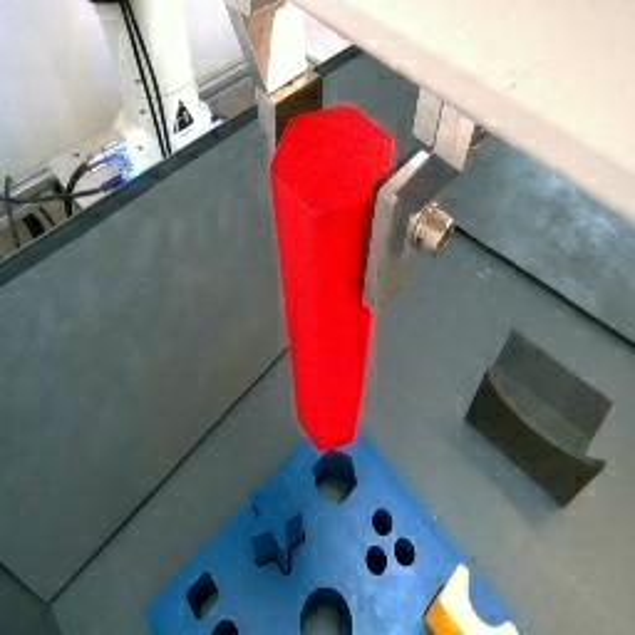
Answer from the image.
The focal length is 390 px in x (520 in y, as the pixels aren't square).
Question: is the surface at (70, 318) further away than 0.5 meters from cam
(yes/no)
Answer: No.

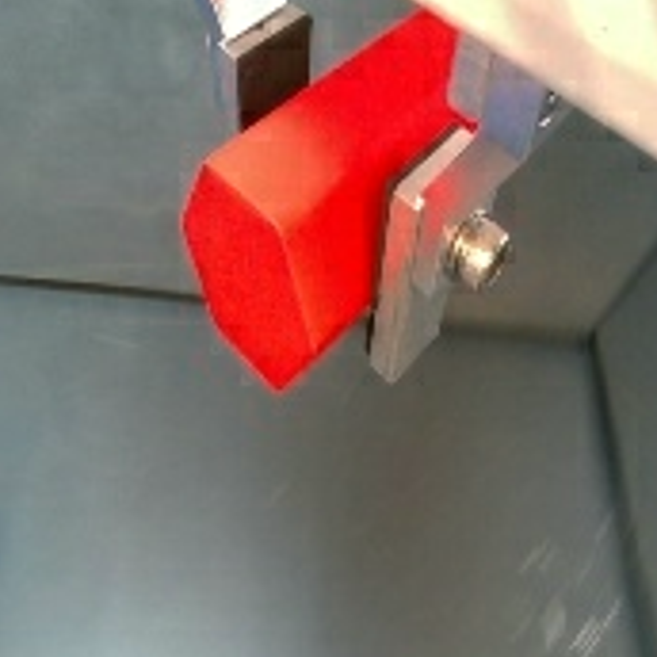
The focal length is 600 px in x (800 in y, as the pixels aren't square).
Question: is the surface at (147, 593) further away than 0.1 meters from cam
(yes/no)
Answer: Yes.

